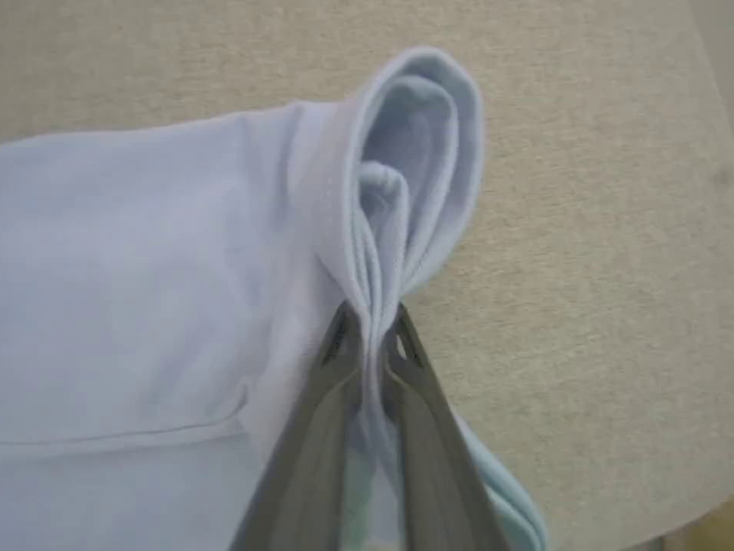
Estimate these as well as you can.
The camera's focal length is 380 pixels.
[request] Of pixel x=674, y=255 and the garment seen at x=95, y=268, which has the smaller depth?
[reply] garment seen at x=95, y=268
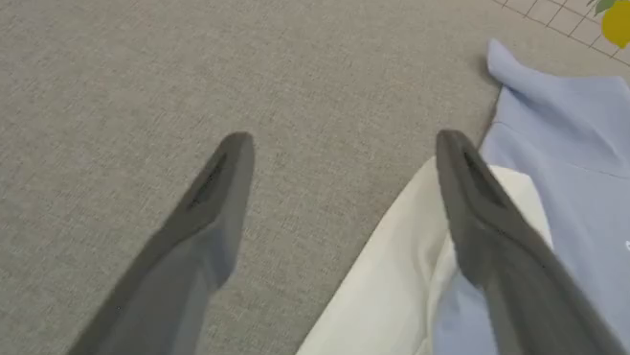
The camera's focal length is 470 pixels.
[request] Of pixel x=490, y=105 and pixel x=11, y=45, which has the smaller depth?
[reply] pixel x=11, y=45
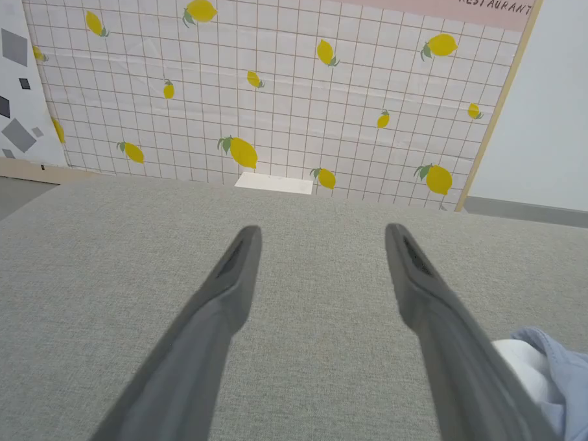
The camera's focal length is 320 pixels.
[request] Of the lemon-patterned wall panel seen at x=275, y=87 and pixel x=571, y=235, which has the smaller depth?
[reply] pixel x=571, y=235
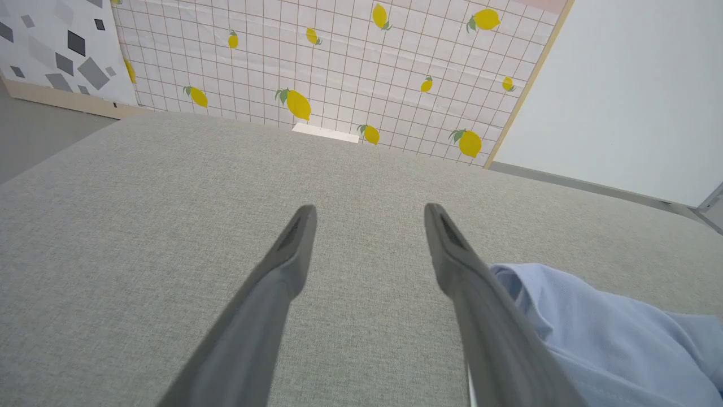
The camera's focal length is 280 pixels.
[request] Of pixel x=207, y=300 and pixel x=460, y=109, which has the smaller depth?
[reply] pixel x=207, y=300
